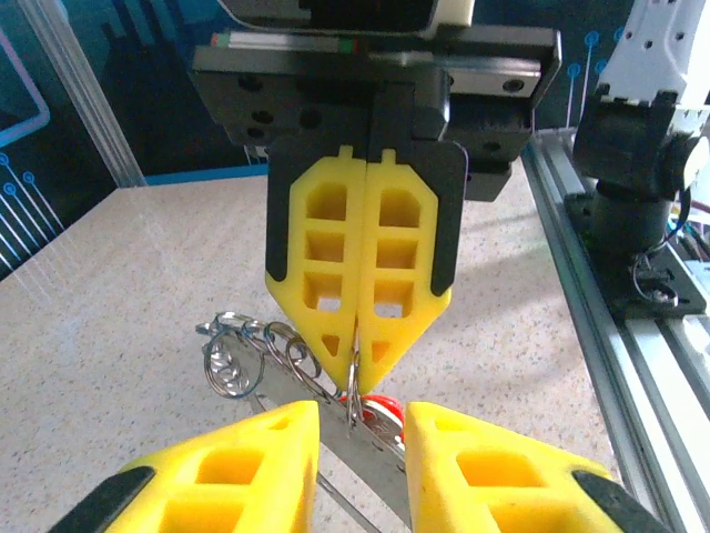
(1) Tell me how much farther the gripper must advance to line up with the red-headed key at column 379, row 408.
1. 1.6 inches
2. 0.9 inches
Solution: 2
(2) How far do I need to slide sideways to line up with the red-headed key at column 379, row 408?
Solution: Right by 0.2 inches.
